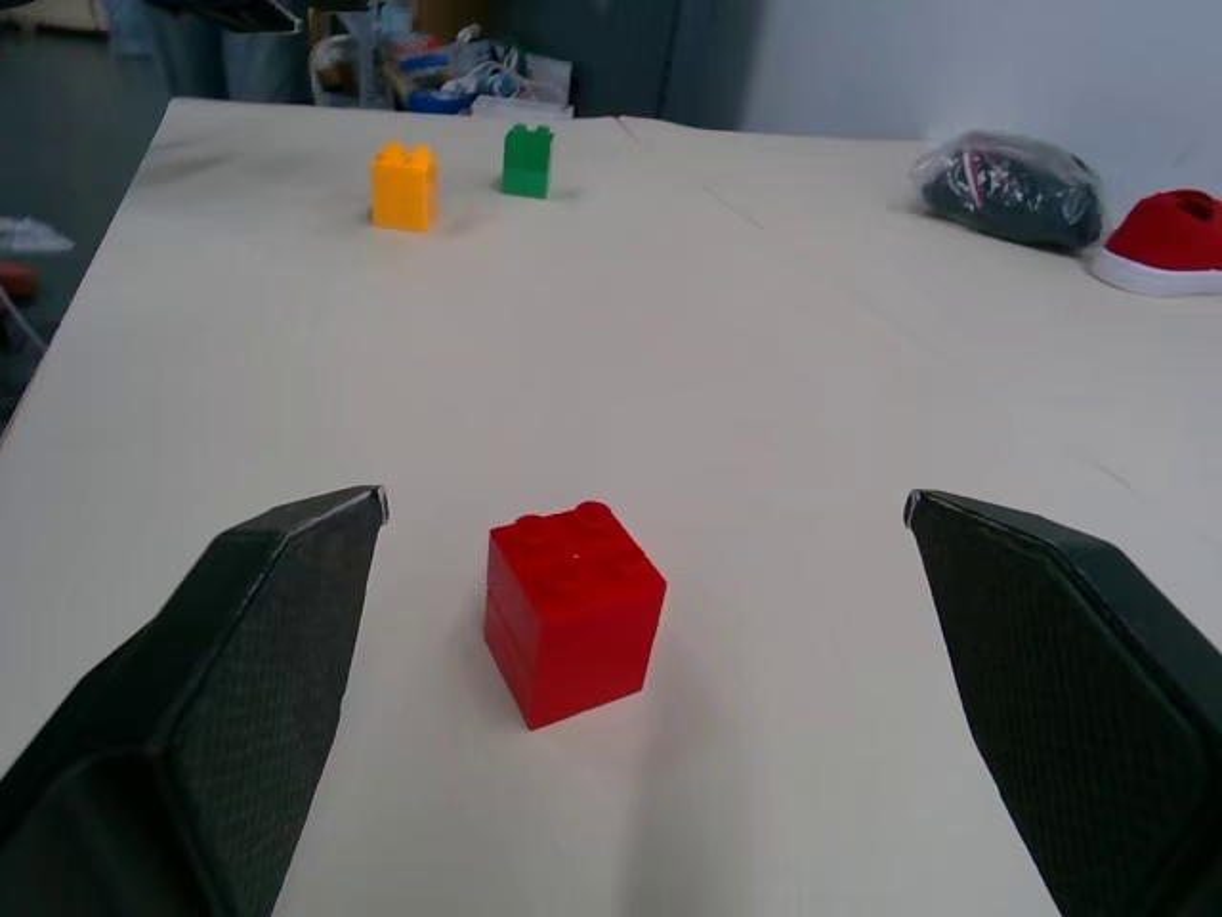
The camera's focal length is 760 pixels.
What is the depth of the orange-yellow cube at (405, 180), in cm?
40.9
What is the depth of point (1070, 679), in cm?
6.8
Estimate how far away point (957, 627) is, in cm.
8.8
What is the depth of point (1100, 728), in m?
0.064
